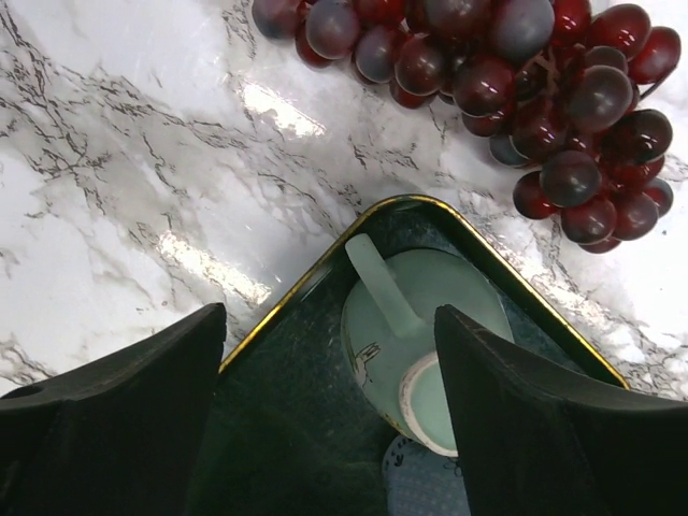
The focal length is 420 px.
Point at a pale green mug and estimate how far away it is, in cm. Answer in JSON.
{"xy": [414, 324], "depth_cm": 16.4}
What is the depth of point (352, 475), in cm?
24.4
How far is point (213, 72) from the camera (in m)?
0.190
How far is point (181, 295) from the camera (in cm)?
21.6
